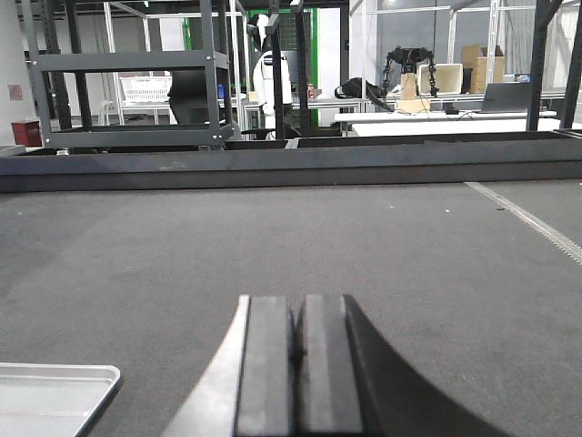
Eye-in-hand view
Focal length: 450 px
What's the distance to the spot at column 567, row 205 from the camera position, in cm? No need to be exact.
That's 76 cm.
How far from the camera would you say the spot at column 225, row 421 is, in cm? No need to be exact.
Around 7 cm.
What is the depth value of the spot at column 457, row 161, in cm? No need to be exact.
Approximately 93 cm.
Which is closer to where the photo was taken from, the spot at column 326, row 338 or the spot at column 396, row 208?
the spot at column 326, row 338
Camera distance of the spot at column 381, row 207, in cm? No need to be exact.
The spot at column 381, row 207 sits about 80 cm away.
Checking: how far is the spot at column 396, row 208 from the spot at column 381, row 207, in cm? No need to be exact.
It's about 3 cm.
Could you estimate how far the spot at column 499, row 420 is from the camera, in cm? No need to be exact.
It's roughly 31 cm from the lens.
